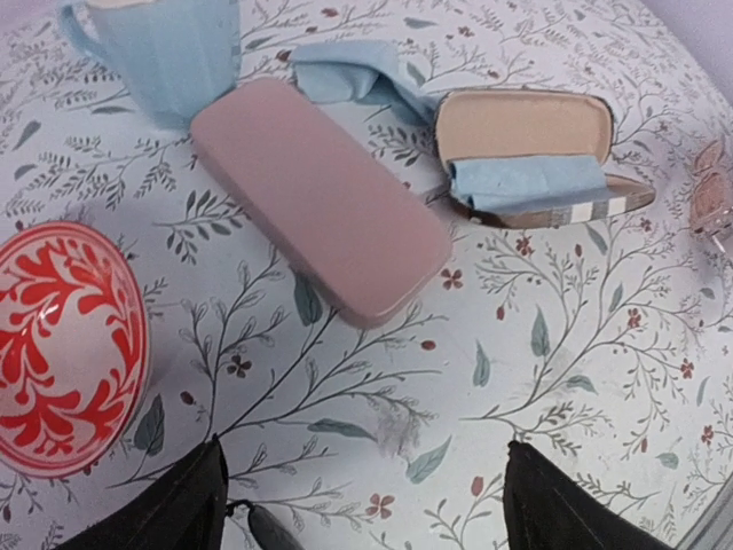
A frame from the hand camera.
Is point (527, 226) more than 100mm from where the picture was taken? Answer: yes
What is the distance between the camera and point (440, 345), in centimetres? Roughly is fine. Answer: 21
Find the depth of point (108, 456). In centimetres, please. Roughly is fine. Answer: 16
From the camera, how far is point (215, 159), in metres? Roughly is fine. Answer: 0.20
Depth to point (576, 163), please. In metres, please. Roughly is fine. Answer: 0.25
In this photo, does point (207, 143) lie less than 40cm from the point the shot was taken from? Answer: yes
